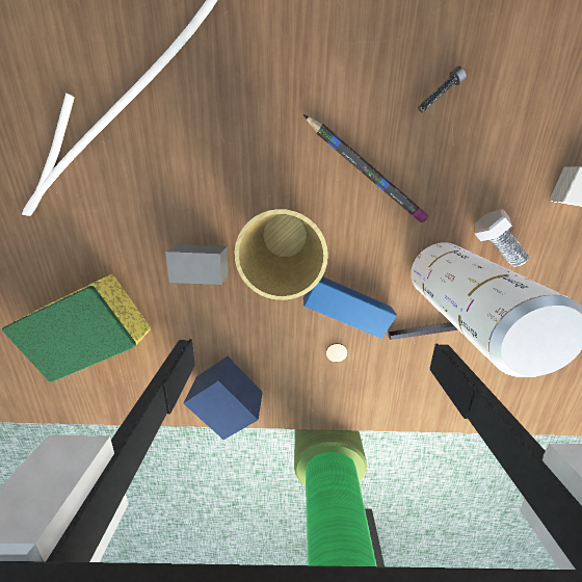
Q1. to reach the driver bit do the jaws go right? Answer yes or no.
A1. yes

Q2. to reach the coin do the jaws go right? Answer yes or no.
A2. yes

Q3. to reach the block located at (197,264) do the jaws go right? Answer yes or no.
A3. no

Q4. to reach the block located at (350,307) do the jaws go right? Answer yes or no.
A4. yes

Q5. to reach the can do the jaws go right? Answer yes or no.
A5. yes

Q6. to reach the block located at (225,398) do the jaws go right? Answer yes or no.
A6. no

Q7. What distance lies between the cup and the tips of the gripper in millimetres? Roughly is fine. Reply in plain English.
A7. The gap is 170 mm.

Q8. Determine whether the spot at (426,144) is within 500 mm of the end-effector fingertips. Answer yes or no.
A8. yes

